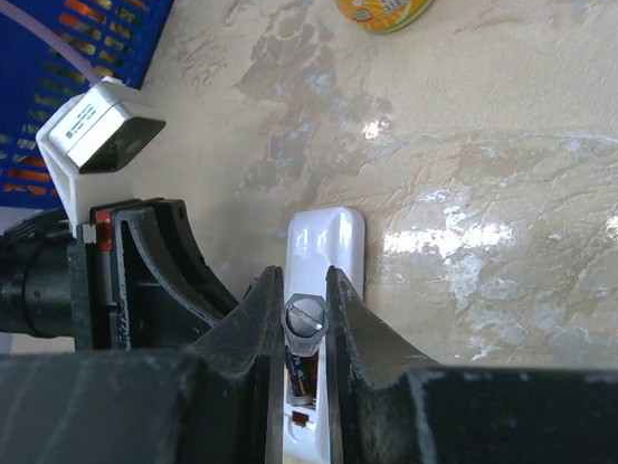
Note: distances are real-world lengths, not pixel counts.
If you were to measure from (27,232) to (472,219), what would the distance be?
0.775 feet

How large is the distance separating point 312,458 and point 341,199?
5.44 inches

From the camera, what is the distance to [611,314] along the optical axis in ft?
0.523

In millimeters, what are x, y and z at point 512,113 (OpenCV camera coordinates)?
(92, -54, 197)

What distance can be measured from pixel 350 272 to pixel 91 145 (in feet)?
0.455

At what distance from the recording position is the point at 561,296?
17.1cm

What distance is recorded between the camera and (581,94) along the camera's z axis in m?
0.178

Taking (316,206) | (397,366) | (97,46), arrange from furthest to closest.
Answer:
(97,46) > (316,206) > (397,366)

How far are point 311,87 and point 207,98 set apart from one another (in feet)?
0.412

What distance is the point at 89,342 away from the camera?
216 mm

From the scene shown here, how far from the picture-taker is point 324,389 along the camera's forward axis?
218mm

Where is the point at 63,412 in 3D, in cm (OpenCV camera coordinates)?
(-1.8, 1.3, 3.2)

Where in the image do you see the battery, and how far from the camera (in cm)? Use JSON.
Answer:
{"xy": [300, 382], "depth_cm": 22.6}

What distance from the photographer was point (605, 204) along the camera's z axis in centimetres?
16.7

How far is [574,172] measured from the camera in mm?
175

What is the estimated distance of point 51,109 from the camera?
16.70 inches

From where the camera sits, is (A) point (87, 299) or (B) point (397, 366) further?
(A) point (87, 299)

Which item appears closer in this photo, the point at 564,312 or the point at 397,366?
the point at 397,366
